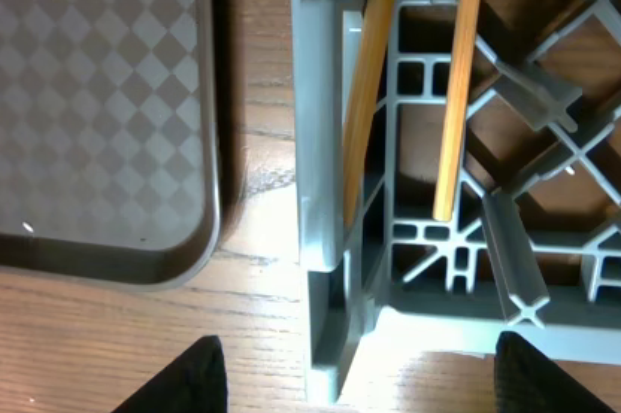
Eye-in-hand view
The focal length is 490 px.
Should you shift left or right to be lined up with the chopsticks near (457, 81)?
Pretty sure it's right.
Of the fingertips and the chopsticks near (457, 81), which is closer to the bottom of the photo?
The fingertips are closer to the bottom edge than the chopsticks near (457, 81).
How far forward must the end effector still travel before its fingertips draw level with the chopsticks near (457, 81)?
It's 10.7cm.
